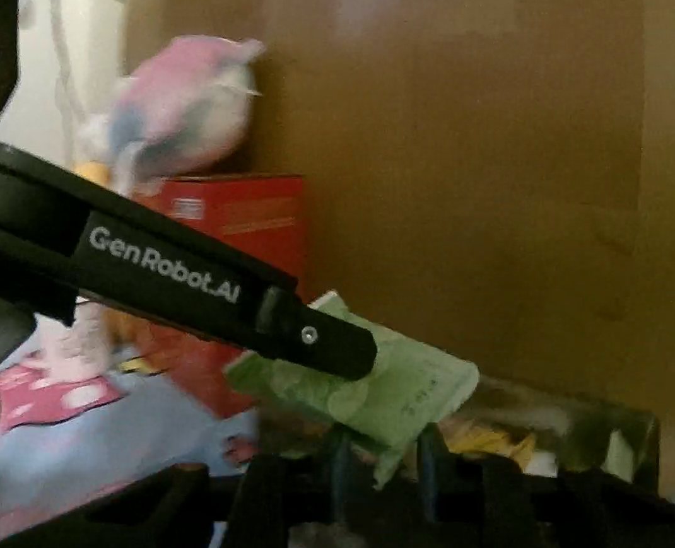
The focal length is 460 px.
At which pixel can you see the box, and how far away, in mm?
(569, 422), 229 mm

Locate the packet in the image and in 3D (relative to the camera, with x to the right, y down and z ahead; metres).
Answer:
(393, 391), at (0.017, 0.036, 0.141)

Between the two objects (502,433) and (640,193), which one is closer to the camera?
(502,433)

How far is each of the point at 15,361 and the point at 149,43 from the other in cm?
44.5

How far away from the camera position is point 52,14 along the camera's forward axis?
619 mm

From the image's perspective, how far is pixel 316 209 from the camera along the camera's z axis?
434 millimetres

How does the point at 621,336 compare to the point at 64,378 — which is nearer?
the point at 621,336

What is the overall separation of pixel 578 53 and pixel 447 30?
0.337 ft

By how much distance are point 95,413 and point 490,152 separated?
0.40m

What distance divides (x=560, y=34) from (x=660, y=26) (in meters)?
0.07

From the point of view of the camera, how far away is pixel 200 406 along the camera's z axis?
15.79 inches

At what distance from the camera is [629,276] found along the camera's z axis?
277 millimetres

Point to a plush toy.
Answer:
(185, 101)

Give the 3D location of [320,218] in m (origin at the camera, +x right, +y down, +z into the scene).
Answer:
(-0.016, -0.051, 0.432)

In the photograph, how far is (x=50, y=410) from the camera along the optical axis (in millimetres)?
374

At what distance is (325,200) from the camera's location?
16.73 inches

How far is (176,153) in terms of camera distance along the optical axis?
1.284 ft

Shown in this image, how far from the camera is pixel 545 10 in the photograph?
0.27 meters

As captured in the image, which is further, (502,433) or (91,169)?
(91,169)

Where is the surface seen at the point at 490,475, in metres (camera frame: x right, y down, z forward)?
(0.029, 0.038, 0.080)
